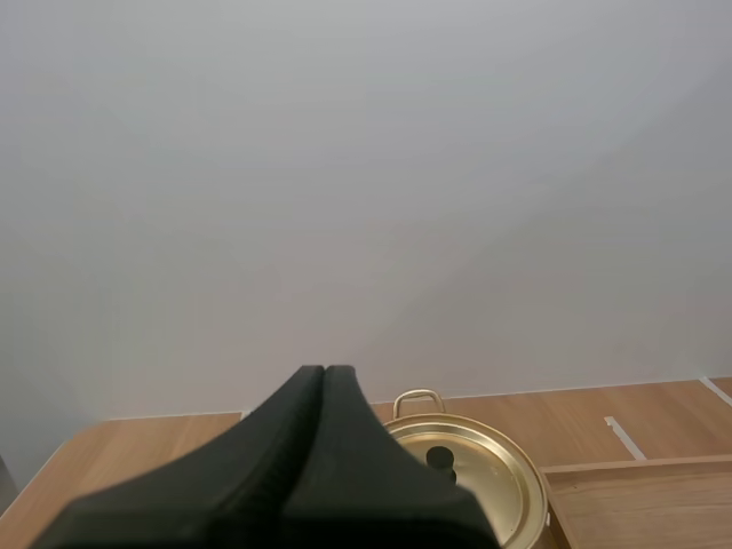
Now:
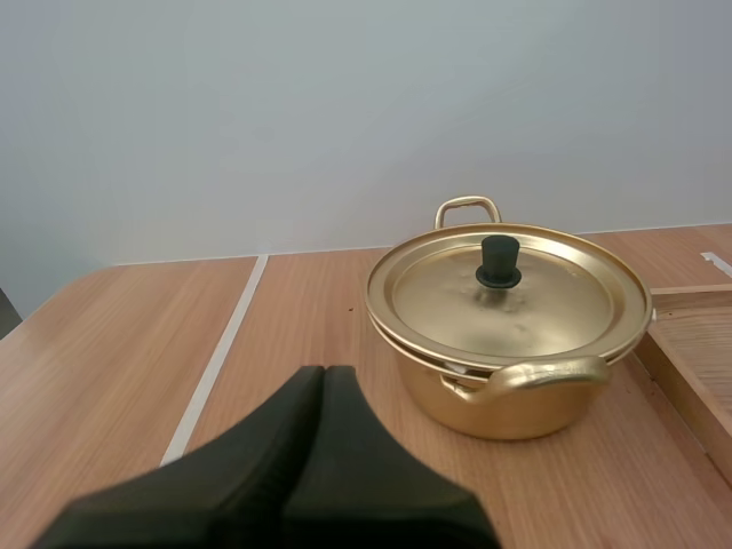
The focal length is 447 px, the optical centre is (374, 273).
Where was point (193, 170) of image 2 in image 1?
[191, 345]
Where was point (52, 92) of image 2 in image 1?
[76, 285]
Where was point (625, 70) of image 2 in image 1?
[537, 279]
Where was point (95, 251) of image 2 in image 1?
[92, 406]
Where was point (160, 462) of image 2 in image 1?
out of view
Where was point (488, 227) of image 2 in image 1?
[434, 416]
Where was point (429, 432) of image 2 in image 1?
out of view
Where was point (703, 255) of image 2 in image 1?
[606, 420]
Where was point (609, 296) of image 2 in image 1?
[520, 495]
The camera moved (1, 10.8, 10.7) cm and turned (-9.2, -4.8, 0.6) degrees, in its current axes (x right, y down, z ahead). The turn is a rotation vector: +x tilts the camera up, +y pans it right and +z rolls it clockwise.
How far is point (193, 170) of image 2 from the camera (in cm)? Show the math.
Match in image 1: (191, 345)
Lens distortion: small
Corrected for the turn = (191, 345) rotated by (9.2, 4.8, -0.6) degrees = (236, 273)
Parallax in y = 273 - 170 = 103 px
Pixels from centre = 273 - 273 = 0 px
Depth = (focal length * move down - pixels from centre * move ahead) / parallax = (447 * 10.8 - 0 * 10.7) / 103 = (4827.6 - 0) / 103 = 4827.6 / 103 = 46.9 cm
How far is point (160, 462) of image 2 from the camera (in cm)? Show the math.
Match in image 1: out of view, so can't triangulate
Depth ≈ 27.0 cm
